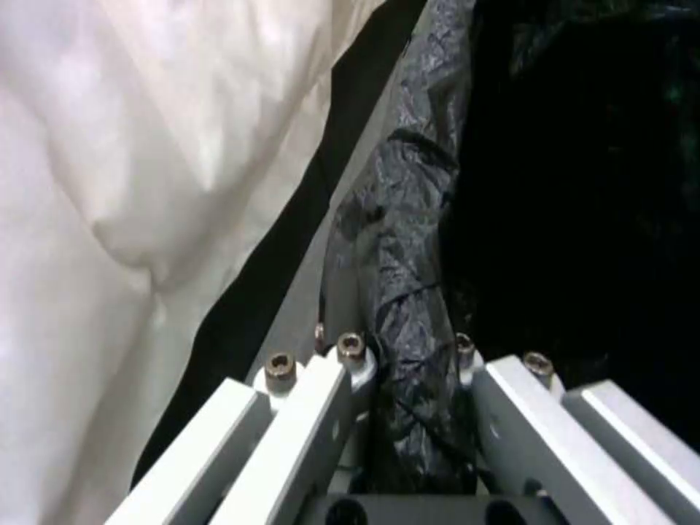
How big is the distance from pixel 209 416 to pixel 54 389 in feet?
0.35

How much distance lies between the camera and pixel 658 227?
0.19 m

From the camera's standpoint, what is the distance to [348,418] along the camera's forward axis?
88 millimetres

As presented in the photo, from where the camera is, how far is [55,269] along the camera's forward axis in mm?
137

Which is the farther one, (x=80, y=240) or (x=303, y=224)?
(x=303, y=224)

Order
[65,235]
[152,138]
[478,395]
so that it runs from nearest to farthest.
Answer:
[478,395] → [65,235] → [152,138]

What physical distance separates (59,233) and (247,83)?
0.12 meters

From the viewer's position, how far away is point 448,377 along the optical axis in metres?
0.09

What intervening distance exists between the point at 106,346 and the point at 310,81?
197mm

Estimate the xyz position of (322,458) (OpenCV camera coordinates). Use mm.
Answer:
(-5, 31, 74)

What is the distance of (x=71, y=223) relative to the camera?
0.14 metres

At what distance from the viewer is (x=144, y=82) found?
0.526 ft

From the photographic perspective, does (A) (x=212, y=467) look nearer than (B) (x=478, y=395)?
Yes

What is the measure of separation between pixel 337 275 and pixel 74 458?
12.9 centimetres

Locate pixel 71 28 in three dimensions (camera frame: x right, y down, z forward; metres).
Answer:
(-0.106, -0.067, 0.135)

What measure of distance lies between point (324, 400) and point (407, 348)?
0.082 feet

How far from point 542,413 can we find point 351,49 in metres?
0.50

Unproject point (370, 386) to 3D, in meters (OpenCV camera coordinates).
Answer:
(0.006, 0.024, 0.092)

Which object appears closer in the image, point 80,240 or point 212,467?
point 212,467

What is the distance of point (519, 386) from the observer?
75mm

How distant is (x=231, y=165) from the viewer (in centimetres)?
21.5

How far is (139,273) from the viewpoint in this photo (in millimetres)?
174

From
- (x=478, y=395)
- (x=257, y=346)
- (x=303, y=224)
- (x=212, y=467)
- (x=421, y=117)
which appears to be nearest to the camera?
(x=212, y=467)
